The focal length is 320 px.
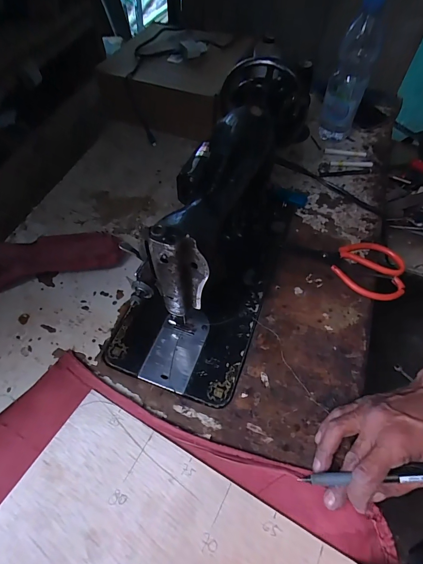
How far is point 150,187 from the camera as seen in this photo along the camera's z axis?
1.939 feet

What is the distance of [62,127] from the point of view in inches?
28.83

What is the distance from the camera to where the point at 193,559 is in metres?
0.311

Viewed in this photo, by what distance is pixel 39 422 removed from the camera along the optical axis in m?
0.381

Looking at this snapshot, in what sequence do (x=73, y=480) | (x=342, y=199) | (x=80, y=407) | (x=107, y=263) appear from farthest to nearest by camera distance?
(x=342, y=199) → (x=107, y=263) → (x=80, y=407) → (x=73, y=480)

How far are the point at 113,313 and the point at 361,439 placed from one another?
0.342 meters

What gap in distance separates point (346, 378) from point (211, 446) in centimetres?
18.6

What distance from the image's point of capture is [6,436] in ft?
1.225

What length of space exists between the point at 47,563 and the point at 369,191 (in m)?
0.683

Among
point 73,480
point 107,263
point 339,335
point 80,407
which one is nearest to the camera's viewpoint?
point 73,480

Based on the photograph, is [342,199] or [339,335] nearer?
[339,335]

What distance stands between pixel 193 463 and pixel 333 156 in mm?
597

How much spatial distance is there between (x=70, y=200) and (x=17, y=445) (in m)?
0.389

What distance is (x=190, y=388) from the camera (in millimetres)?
404

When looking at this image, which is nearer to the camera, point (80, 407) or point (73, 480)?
point (73, 480)

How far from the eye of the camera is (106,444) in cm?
36.6

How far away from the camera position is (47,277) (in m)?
0.488

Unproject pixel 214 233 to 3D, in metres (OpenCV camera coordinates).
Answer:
(0.005, -0.079, 0.523)

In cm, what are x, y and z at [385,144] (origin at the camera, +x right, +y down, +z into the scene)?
(37.3, -29.4, 68.0)

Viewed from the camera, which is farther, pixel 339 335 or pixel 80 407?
pixel 339 335

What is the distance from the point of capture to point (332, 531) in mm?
324

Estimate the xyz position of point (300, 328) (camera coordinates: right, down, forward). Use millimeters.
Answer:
(124, 64, 447)

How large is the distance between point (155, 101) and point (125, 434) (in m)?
0.581
